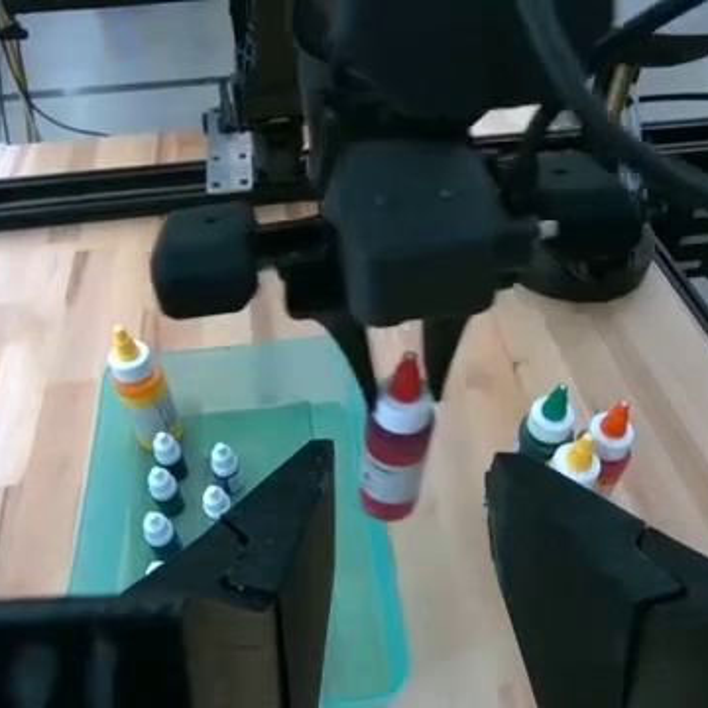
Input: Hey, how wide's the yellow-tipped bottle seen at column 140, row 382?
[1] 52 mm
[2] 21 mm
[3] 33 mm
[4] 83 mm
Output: [3] 33 mm
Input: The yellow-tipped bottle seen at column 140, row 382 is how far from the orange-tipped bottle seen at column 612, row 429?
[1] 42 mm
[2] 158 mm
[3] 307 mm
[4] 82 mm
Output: [3] 307 mm
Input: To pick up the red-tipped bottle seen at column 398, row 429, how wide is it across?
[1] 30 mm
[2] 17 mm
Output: [1] 30 mm
